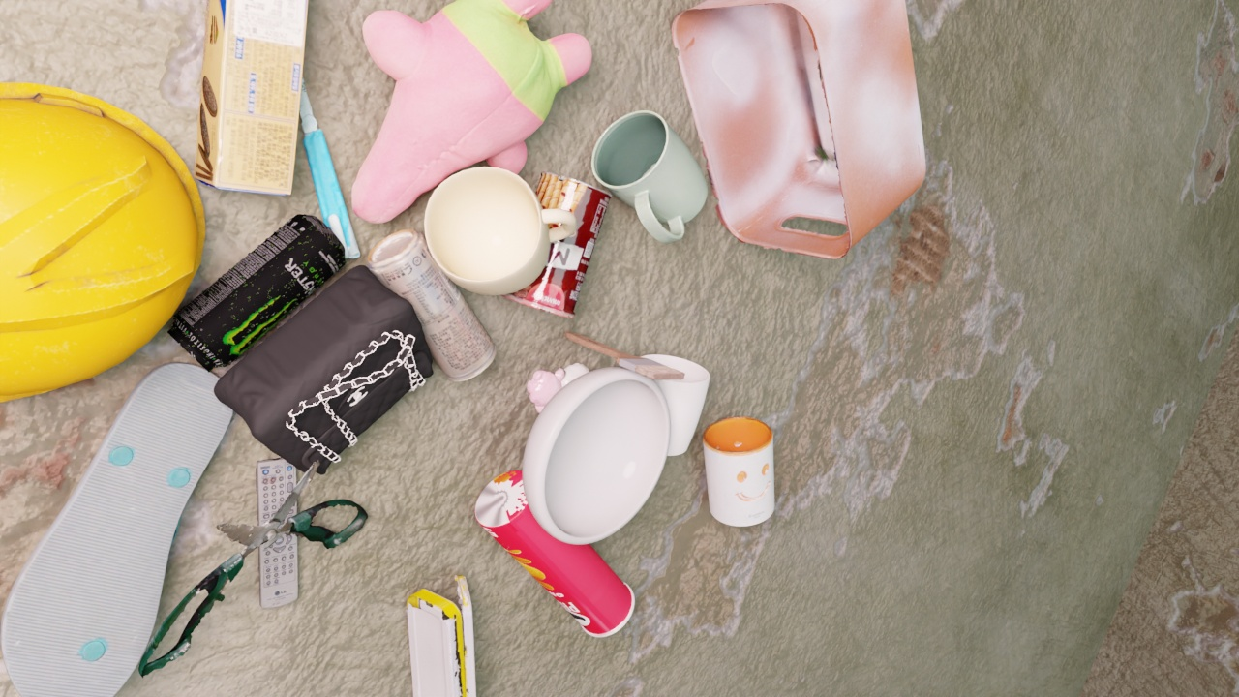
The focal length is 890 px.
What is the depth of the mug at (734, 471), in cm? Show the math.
Edges: (736, 416), (743, 526)
Real size: about 13.2 cm
Apparent size = sqrt((743 - 736)^2 + (526 - 416)^2) = 110 px
Distance = focal length * real size / apparent size = 890 * 13.2 / 110 = 106.8 cm
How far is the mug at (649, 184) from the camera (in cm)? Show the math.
Edges: (606, 128), (696, 216)
Real size: about 12.2 cm
Apparent size = sqrt((696 - 606)^2 + (216 - 128)^2) = 126 px
Distance = focal length * real size / apparent size = 890 * 12.2 / 126 = 86.2 cm
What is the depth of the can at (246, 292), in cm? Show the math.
Edges: (186, 351), (332, 233)
Real size: about 14.3 cm
Apparent size = sqrt((332 - 186)^2 + (351 - 233)^2) = 188 px
Distance = focal length * real size / apparent size = 890 * 14.3 / 188 = 67.7 cm
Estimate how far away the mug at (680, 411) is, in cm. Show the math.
Edges: (658, 354), (682, 454)
Real size: about 11.3 cm
Apparent size = sqrt((682 - 658)^2 + (454 - 354)^2) = 103 px
Distance = focal length * real size / apparent size = 890 * 11.3 / 103 = 97.6 cm
